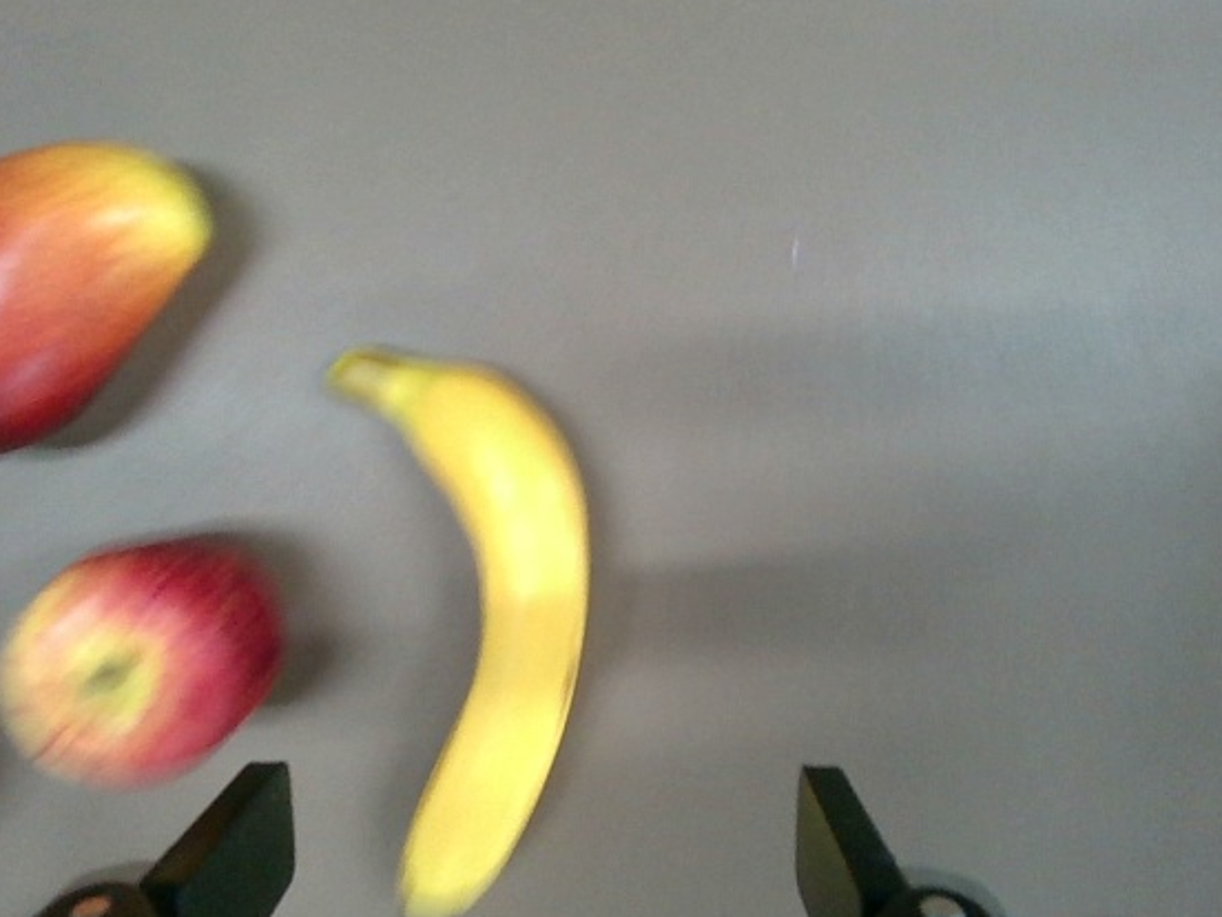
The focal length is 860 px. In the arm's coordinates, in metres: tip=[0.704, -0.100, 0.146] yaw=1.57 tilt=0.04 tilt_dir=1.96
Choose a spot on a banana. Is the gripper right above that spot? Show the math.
Banana: at (508, 610)
Where the gripper would land: (552, 658)
Gap right in the picture ≈ -0.013 m
Gap up in the picture ≈ 0.016 m
Picture right, in the arm's axes = (cos(yaw), sin(yaw)) = (cos(1.57), sin(1.57)) = (0.001, 1.000)
Picture up, in the arm's axes = (-sin(yaw), cos(yaw)) = (-1.000, 0.001)
Move = gap right × picture right + gap up × picture up = -0.013 × (0.001, 1.000) + 0.016 × (-1.000, 0.001) = (-0.016, -0.013) m
New position = tip + move = (0.704, -0.100) + (-0.016, -0.013) = (0.688, -0.113) m
Length of the move = √((-0.016)² + (-0.013)²) = 0.021 m
Lined up (within 0.02 m)? 0.021 ≥ 0.02, so no
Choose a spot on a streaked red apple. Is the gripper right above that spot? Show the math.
Streaked red apple: at (140, 661)
Where the gripper would land: (552, 658)
Gap right in the picture ≈ -0.114 m
Gap up in the picture ≈ 0.010 m
Picture right, in the arm's axes = (cos(yaw), sin(yaw)) = (cos(1.57), sin(1.57)) = (0.001, 1.000)
Picture up, in the arm's axes = (-sin(yaw), cos(yaw)) = (-1.000, 0.001)
Move = gap right × picture right + gap up × picture up = -0.114 × (0.001, 1.000) + 0.010 × (-1.000, 0.001) = (-0.010, -0.114) m
New position = tip + move = (0.704, -0.100) + (-0.010, -0.114) = (0.694, -0.214) m
Length of the move = √((-0.010)² + (-0.114)²) = 0.114 m
Lined up (within 0.02 m)? 0.114 ≥ 0.02, so no
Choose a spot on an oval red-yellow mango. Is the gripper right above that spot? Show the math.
Oval red-yellow mango: at (27, 289)
Where the gripper would land: (552, 658)
Gap right in the picture ≈ -0.142 m
Gap up in the picture ≈ 0.114 m
Picture right, in the arm's axes = (cos(yaw), sin(yaw)) = (cos(1.57), sin(1.57)) = (0.001, 1.000)
Picture up, in the arm's axes = (-sin(yaw), cos(yaw)) = (-1.000, 0.001)
Move = gap right × picture right + gap up × picture up = -0.142 × (0.001, 1.000) + 0.114 × (-1.000, 0.001) = (-0.114, -0.142) m
New position = tip + move = (0.704, -0.100) + (-0.114, -0.142) = (0.590, -0.242) m
Length of the move = √((-0.114)² + (-0.142)²) = 0.182 m
Lined up (within 0.02 m)? 0.182 ≥ 0.02, so no
